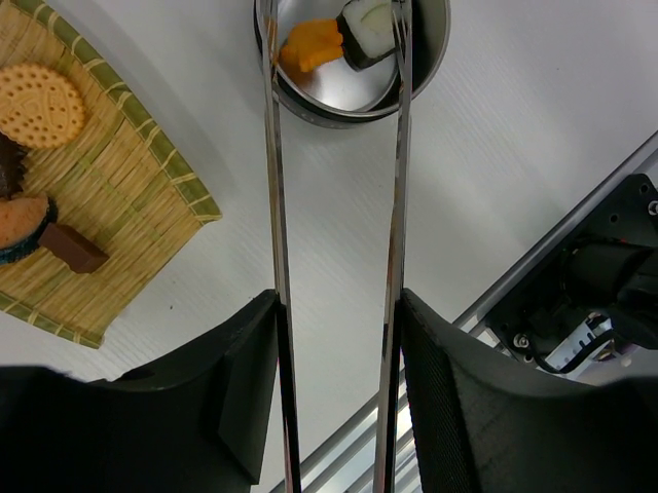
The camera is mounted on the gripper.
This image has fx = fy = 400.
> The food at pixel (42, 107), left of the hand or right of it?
left
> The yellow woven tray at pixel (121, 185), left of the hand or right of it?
left
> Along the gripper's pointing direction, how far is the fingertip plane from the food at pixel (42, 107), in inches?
approx. 5.2 in
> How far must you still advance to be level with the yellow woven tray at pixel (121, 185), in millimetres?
approx. 118 mm
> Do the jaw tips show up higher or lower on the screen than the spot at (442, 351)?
higher
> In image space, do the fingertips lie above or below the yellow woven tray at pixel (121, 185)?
below
